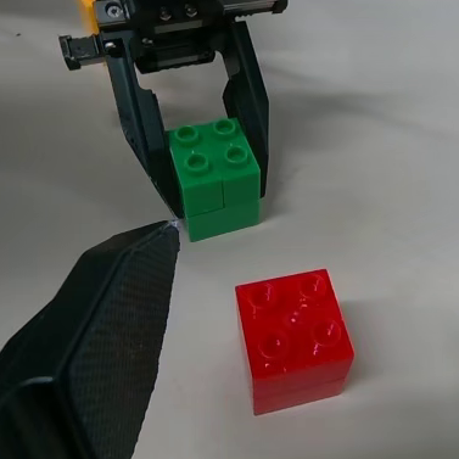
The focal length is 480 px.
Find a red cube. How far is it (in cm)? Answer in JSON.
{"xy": [296, 336], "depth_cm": 13.7}
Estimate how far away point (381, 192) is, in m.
0.213
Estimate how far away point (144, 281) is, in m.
0.081
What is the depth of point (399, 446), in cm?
14.5
